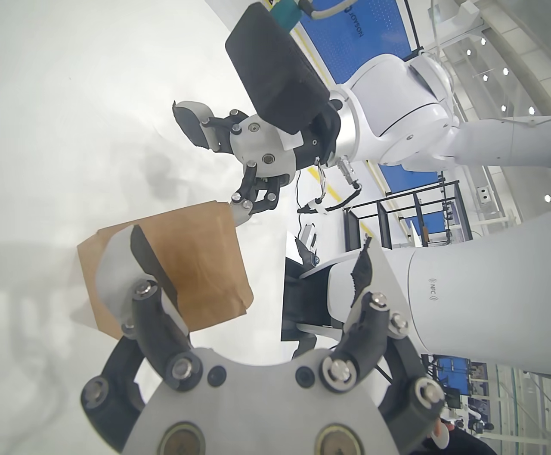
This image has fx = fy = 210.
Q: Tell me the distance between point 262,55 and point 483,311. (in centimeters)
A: The direct distance between point 262,55 and point 483,311 works out to 44.8 centimeters.
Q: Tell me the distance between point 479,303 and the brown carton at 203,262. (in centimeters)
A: The direct distance between point 479,303 and the brown carton at 203,262 works out to 42.1 centimeters.
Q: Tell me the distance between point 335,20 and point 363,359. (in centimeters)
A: The direct distance between point 335,20 and point 363,359 works out to 315.1 centimeters.
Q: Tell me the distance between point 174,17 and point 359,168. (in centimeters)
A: The direct distance between point 174,17 and point 359,168 works out to 352.9 centimeters.
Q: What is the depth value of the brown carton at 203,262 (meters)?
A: The estimated depth of the brown carton at 203,262 from the camera is 0.151 meters.
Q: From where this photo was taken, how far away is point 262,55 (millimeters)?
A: The range from the camera to point 262,55 is 105 millimeters.
